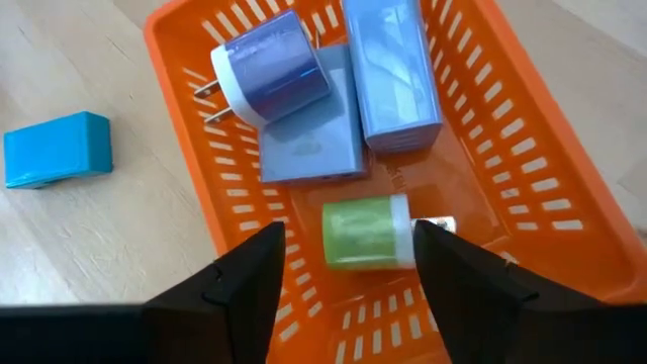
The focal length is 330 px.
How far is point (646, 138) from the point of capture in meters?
0.132

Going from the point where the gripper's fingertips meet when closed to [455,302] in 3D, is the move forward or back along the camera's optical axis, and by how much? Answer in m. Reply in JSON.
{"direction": "back", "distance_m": 0.030}

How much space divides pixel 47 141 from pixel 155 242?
0.290 ft

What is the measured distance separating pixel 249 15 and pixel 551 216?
13.8 centimetres

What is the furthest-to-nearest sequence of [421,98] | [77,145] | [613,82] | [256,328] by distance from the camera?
[77,145]
[613,82]
[421,98]
[256,328]

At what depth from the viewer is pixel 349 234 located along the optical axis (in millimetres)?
125

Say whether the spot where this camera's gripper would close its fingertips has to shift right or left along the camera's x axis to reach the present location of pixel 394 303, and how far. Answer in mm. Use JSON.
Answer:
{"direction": "right", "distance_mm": 20}

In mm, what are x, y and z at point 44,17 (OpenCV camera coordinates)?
(-189, -110, 222)

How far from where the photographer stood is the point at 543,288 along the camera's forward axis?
62 millimetres

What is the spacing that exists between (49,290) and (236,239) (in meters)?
0.164

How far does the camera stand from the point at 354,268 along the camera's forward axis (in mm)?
127

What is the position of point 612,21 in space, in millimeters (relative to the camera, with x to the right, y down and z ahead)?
(124, -68, 139)

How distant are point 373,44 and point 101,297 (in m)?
0.200

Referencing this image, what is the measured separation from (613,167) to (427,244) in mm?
101

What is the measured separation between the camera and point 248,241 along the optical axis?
8.8cm

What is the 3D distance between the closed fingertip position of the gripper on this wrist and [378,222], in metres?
0.017

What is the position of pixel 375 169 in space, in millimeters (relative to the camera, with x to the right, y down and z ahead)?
(25, -5, 157)

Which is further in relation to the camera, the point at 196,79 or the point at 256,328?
the point at 196,79

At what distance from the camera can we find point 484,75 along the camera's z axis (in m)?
0.112

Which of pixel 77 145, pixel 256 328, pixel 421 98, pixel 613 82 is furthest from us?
pixel 77 145

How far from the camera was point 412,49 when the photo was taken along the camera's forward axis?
111 mm

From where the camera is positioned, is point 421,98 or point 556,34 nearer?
point 421,98

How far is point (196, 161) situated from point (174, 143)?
7.9 centimetres

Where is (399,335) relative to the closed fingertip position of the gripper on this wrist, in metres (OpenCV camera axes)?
(0.017, 0.037, 0.007)

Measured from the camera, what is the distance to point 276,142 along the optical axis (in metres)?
0.132

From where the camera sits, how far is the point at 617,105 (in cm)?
13.6

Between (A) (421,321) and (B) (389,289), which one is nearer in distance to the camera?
(A) (421,321)
